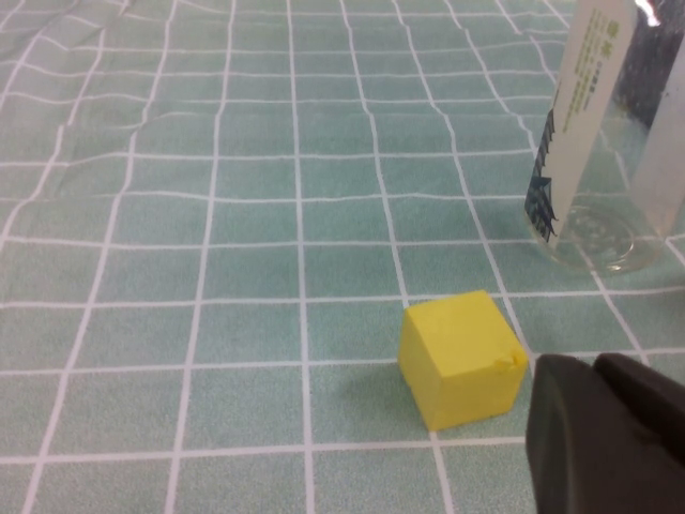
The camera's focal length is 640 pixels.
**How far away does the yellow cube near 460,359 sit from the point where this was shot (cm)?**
Approximately 22.7 centimetres.

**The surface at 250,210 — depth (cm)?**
34.6 centimetres from the camera.

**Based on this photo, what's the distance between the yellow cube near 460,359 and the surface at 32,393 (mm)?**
Around 166 millimetres, point to point.

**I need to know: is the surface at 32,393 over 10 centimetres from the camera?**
yes

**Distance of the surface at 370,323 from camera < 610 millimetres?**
yes

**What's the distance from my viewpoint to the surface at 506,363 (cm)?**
It's roughly 22.8 centimetres from the lens.

